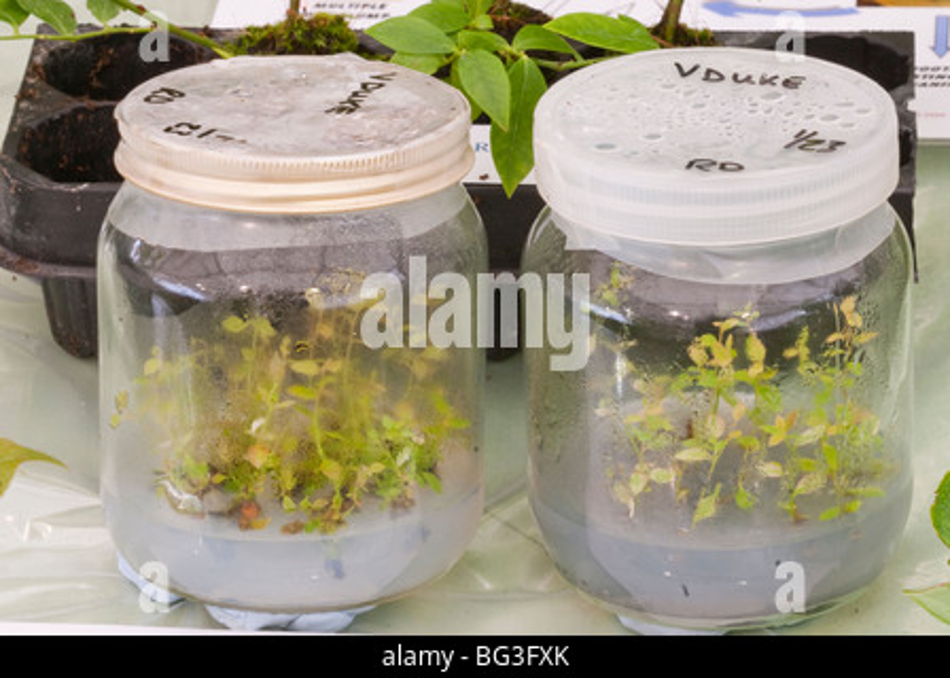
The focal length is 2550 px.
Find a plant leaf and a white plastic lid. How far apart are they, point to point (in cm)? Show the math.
Plant leaf: pixel (518, 126), depth ≈ 62.7 cm
White plastic lid: pixel (713, 145), depth ≈ 57.8 cm
Offset across the image ≈ 4.4 cm
Depth offset = 62.7 - 57.8 = 4.9 cm
Total distance = √(offset across the image² + depth offset²) = √(4.4² + 4.9²) = 6.6 cm
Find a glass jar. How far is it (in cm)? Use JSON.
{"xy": [724, 337], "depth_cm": 58.6}
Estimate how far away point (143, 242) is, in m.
0.603
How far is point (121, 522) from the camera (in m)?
0.615
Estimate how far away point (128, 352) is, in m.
0.616
